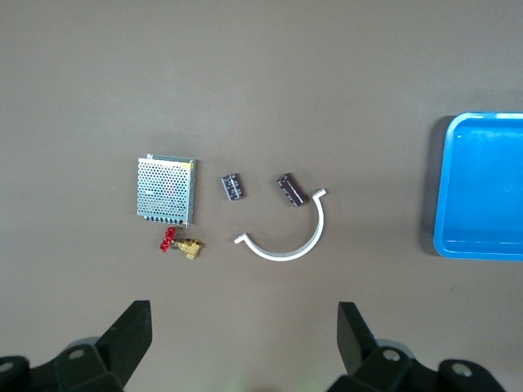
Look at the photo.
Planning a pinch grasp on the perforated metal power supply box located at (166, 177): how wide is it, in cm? Looks like 10.7 centimetres.
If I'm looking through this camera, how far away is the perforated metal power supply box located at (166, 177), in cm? I'd estimate 58.6 centimetres.
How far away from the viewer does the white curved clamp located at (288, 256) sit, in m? About 0.615 metres from the camera.
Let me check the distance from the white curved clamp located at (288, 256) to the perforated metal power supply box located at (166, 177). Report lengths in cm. I'd say 27.5 centimetres.
